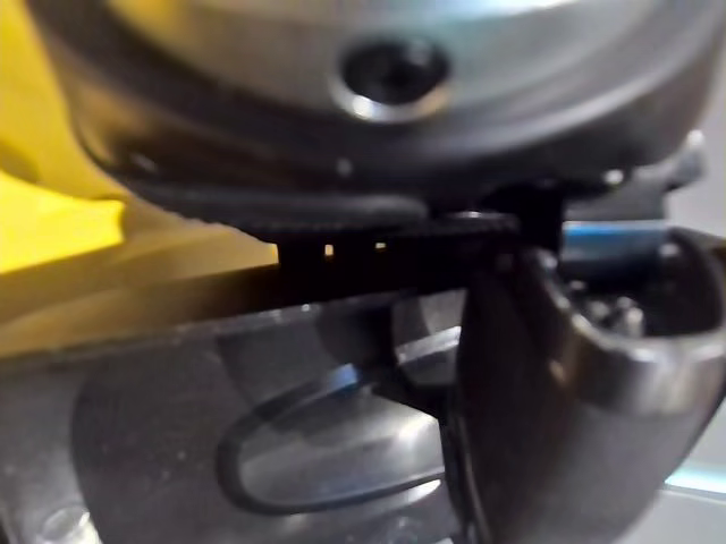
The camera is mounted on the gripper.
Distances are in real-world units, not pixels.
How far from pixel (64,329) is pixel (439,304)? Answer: I get 8.9cm.
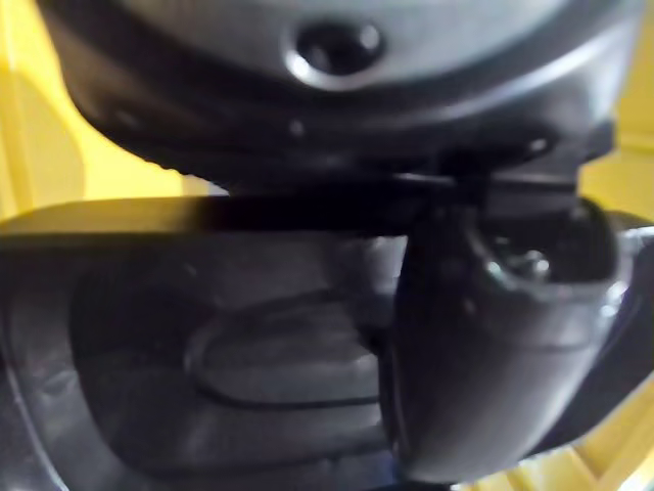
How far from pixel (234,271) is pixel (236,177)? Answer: I get 2.4cm.
